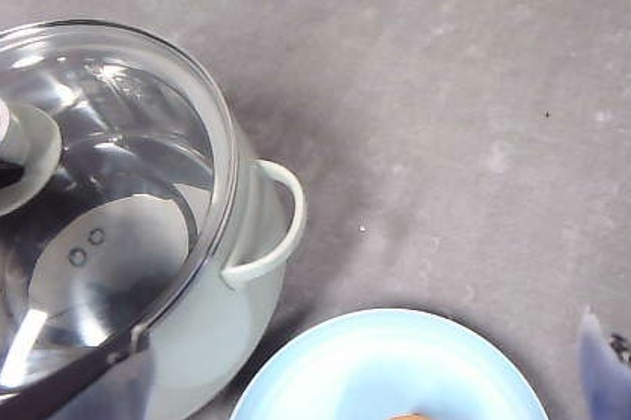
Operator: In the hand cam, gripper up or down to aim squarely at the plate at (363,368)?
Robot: down
